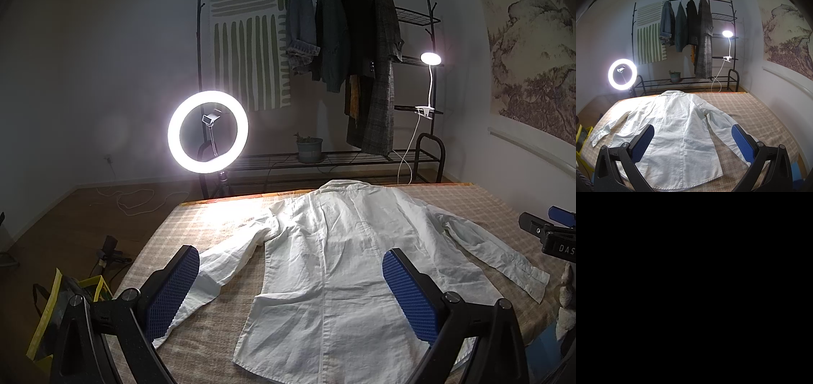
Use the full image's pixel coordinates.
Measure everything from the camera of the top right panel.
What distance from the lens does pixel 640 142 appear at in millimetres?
69

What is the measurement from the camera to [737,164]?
0.21 meters

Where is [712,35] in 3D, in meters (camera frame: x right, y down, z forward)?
(0.187, -0.641, 0.806)

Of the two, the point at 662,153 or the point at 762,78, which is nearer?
the point at 662,153

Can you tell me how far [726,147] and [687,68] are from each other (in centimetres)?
137.4

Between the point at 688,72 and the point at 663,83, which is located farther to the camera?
the point at 688,72

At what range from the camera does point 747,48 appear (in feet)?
4.00

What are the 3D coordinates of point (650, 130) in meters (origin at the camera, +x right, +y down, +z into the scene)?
(-0.052, 0.040, 0.092)

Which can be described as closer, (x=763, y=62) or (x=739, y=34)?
(x=763, y=62)

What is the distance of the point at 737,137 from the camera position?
0.291ft

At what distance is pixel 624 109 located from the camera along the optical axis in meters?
0.51

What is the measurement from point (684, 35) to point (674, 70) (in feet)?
2.43

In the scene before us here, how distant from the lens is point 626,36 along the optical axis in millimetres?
1072

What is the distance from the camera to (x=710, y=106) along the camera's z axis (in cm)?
49.2

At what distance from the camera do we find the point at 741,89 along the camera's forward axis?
1.50 meters

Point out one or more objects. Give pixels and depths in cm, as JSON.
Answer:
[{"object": "white long-sleeved shirt", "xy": [677, 127], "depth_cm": 37.1}, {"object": "checked cloth", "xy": [754, 112], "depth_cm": 44.7}]

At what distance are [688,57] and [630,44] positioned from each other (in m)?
1.13

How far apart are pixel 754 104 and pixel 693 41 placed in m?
0.79
